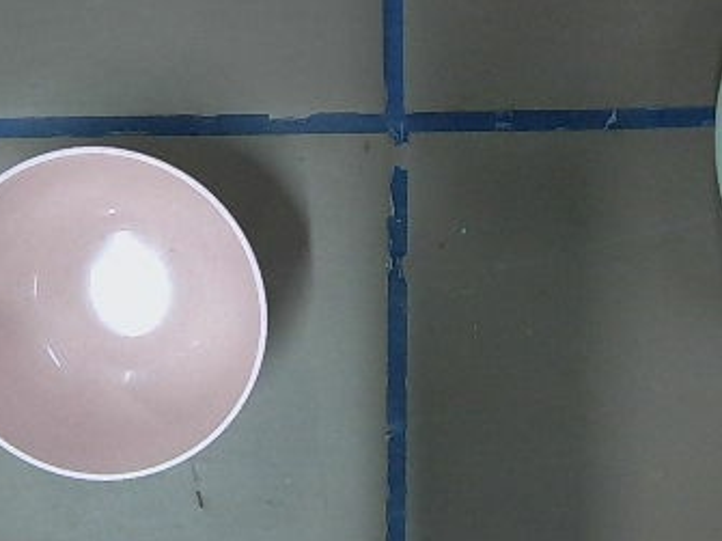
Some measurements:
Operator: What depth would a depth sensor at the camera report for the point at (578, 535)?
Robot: 528 mm.
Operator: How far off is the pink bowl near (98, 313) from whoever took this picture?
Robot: 492 mm.
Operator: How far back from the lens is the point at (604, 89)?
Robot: 491 mm.
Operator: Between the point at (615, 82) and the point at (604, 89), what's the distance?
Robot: 6 mm.
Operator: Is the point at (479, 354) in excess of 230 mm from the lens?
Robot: Yes.
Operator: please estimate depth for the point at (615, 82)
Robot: 491 mm.
